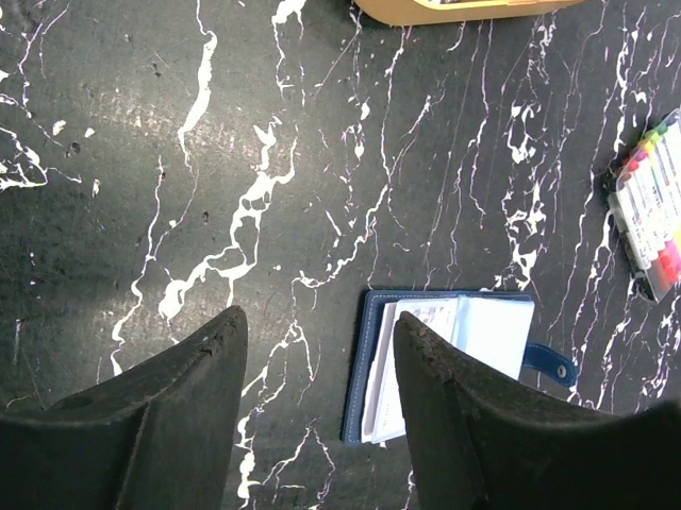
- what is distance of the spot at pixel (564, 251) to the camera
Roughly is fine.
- Maybe 38 centimeters.
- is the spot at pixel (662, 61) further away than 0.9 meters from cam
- Nope.
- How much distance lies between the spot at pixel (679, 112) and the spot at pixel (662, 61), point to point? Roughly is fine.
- I get 5 centimeters.
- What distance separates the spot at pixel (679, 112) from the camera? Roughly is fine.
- It's about 40 centimeters away.
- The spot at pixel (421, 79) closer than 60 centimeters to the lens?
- Yep.
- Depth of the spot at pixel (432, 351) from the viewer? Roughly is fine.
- Roughly 10 centimeters from the viewpoint.
